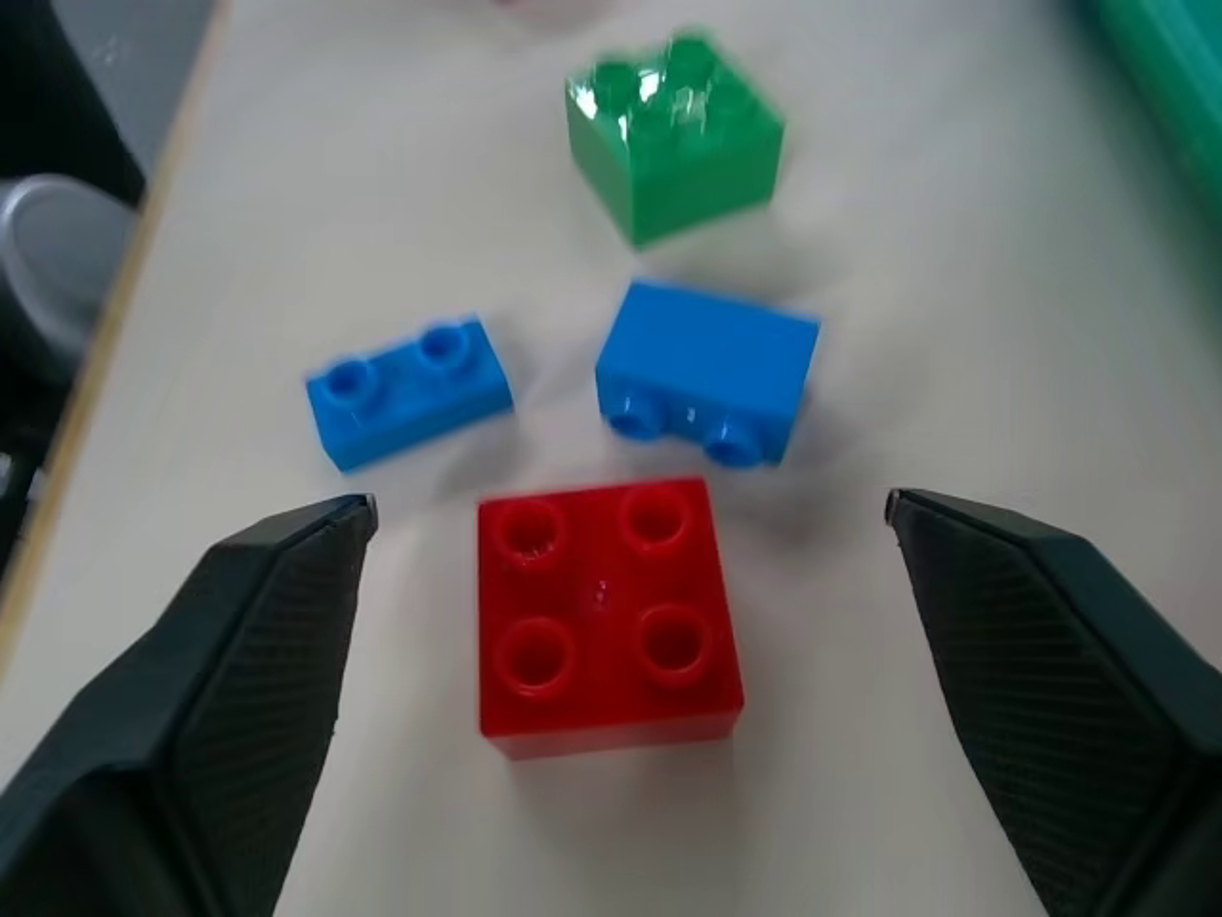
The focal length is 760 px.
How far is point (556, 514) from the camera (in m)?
0.099
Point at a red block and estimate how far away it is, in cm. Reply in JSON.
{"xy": [608, 616], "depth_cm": 9.4}
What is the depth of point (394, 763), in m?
0.101
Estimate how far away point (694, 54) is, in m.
0.151
